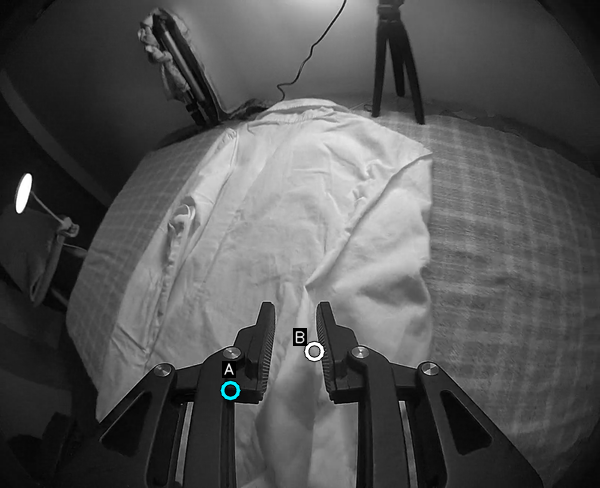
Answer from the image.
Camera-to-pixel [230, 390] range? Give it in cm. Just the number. 6.1
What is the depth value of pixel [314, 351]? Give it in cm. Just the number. 16.0
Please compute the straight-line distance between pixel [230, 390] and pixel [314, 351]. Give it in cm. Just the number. 11.0
